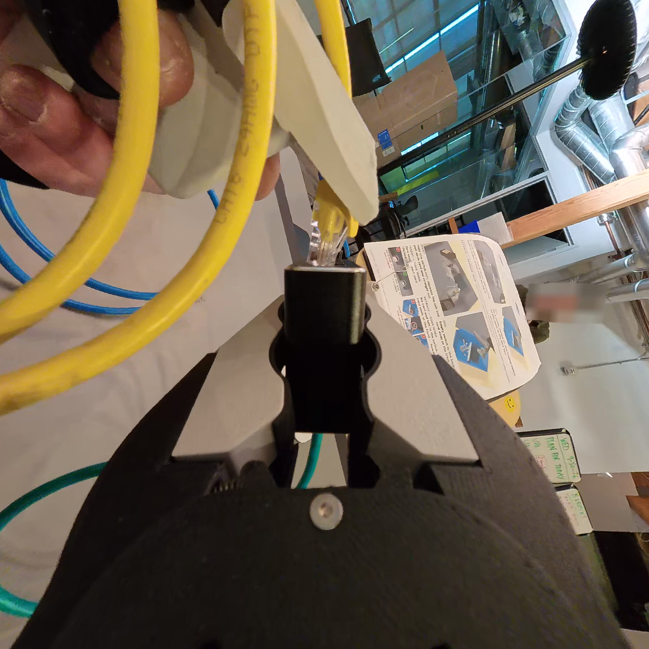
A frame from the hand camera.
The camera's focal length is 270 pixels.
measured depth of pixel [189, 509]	0.05 m.
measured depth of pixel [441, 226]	4.08 m.
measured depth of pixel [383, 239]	4.07 m.
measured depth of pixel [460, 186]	4.85 m.
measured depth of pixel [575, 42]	2.29 m.
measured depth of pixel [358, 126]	0.07 m.
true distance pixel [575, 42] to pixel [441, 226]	2.04 m.
